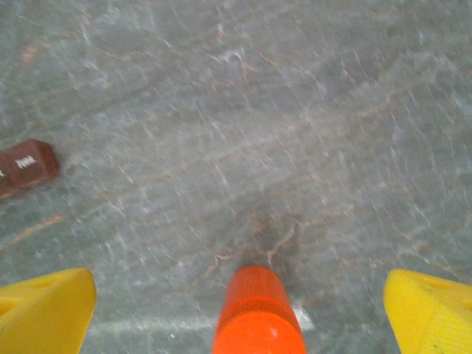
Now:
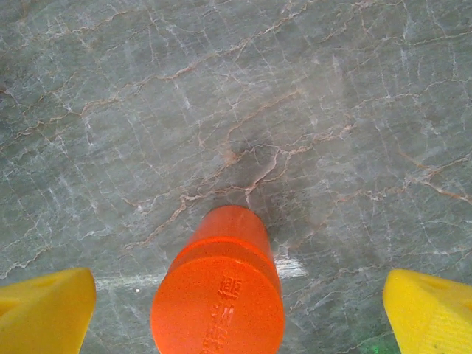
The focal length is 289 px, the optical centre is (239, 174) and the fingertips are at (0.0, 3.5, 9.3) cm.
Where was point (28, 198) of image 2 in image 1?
[89, 250]
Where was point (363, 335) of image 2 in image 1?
out of view
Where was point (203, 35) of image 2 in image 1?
[240, 130]
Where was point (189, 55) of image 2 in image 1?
[228, 144]
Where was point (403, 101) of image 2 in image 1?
[394, 187]
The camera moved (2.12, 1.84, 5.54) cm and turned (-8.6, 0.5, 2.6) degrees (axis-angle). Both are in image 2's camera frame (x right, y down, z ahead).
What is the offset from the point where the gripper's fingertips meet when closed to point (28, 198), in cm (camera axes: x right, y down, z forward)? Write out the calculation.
Match in image 1: (89, 250)
Lens distortion: small
With the camera's turn undone = (89, 250) rotated by (8.6, -0.5, -2.6) degrees = (93, 212)
Disparity in x = 93 - 28 = 65 px
Pixels from centre = 93 - 239 = -146 px
Depth = (focal length * move right - pixels from centre * move ahead) / disparity = (289 * 2.12 - (-146) * 5.54) / 65 = (612.68 - (-808.84)) / 65 = 1421.52 / 65 = 21.9 cm
Right of the camera ~ -16.2 cm
Down from the camera ~ 1.8 cm
Offset = (right, down, depth) - fingertips = (-16.2, 1.8, 21.9) - (0.0, 3.5, 9.3) = (-16.2, -1.7, 12.6) cm
If I closed now, would that point be between the fingertips? no
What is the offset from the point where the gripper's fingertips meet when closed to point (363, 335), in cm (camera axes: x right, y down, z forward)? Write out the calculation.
Match in image 1: out of view, so can't triangulate
Depth by eye ~ 21.4 cm
Right of the camera ~ 9.4 cm
Down from the camera ~ 12.1 cm
Offset = (right, down, depth) - fingertips = (9.4, 12.1, 21.4) - (0.0, 3.5, 9.3) = (9.4, 8.6, 12.1) cm
If I closed now, would that point be between the fingertips? no
